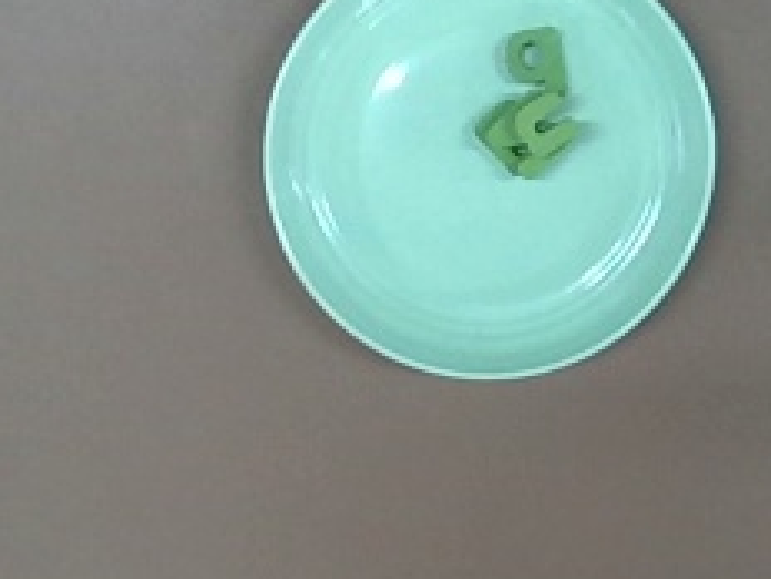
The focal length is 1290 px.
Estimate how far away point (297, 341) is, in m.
0.62
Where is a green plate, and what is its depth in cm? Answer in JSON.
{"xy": [470, 271], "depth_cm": 60.5}
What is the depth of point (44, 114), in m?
0.60
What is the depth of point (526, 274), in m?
0.60
